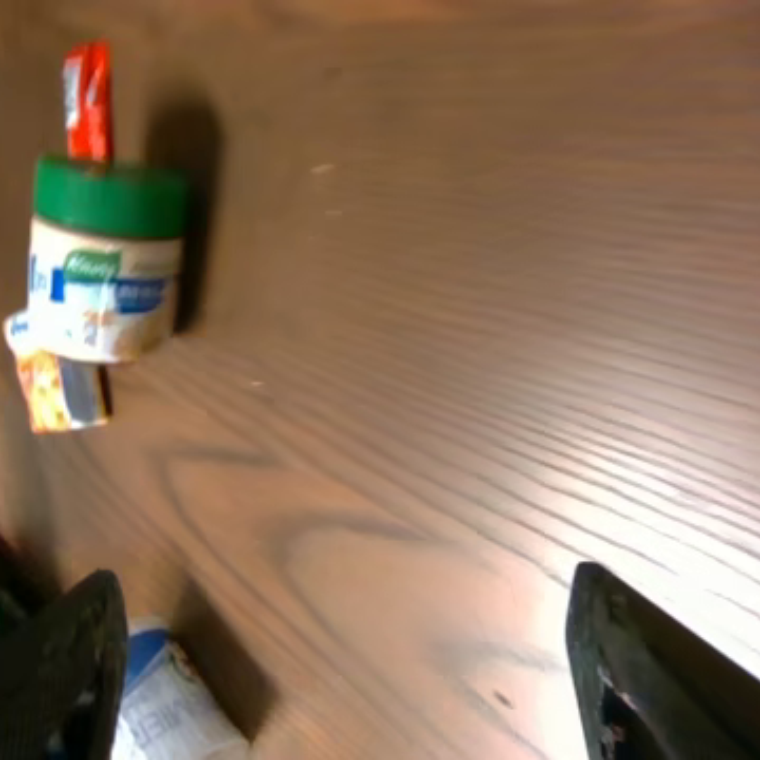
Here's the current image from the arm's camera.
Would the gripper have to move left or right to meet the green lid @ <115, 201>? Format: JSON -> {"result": "left"}
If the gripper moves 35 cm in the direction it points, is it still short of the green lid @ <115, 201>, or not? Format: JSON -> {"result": false}
